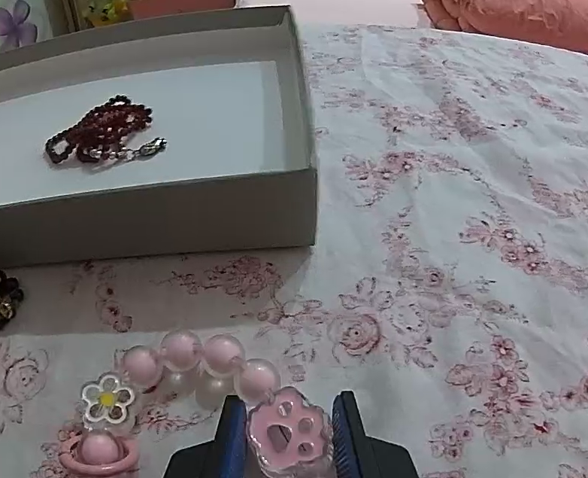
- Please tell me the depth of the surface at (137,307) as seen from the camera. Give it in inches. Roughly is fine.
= 6
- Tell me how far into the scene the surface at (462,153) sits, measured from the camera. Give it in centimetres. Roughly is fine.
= 22
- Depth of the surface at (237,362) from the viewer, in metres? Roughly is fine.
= 0.13
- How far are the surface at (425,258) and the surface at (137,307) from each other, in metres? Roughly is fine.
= 0.10
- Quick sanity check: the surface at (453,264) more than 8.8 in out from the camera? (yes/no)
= No.
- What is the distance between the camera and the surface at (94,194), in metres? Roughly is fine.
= 0.15
